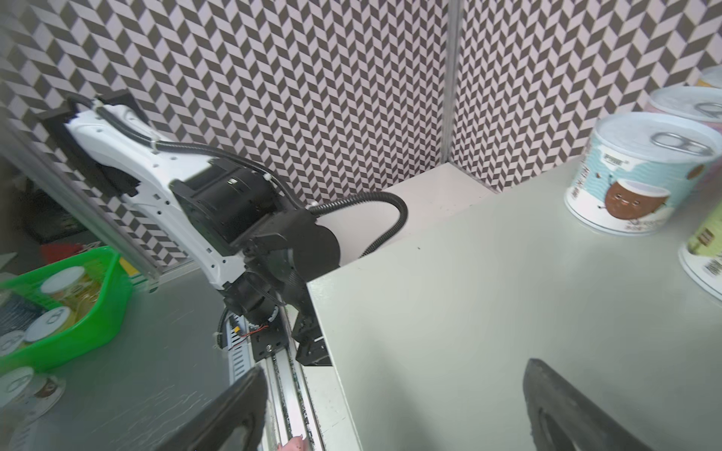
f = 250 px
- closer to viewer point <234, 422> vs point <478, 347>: point <234, 422>
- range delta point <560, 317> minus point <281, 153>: -537 millimetres
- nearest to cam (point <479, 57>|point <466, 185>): point <479, 57>
